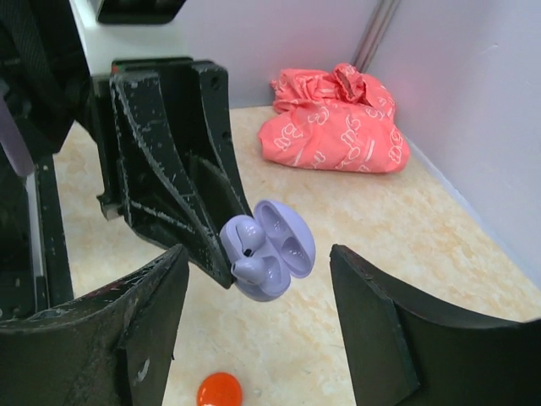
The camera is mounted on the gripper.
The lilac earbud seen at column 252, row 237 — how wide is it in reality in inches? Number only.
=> 0.7
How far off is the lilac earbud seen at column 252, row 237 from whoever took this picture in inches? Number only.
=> 6.7
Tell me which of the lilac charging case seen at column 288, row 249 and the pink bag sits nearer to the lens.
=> lilac charging case
